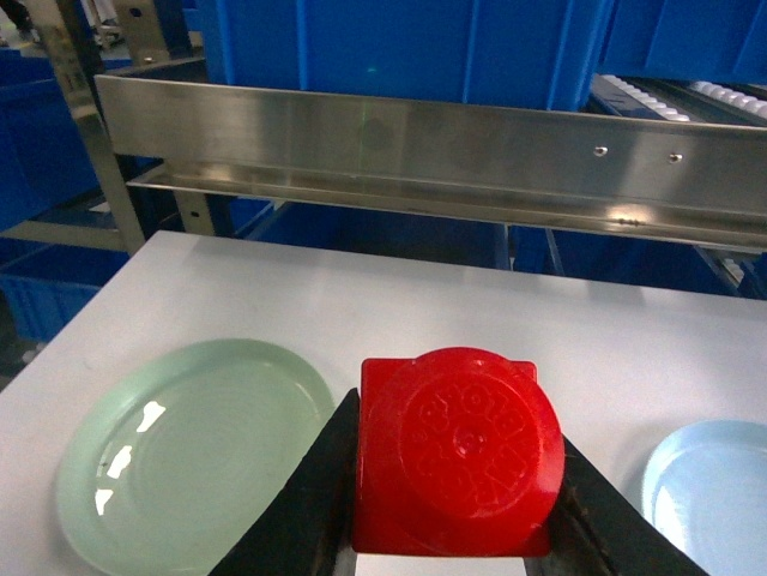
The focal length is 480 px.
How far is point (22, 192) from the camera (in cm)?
66.1
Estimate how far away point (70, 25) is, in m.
0.51
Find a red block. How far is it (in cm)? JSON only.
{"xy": [453, 451], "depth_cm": 6.8}
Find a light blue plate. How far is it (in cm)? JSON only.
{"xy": [710, 493], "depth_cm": 32.7}
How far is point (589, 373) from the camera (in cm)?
41.2
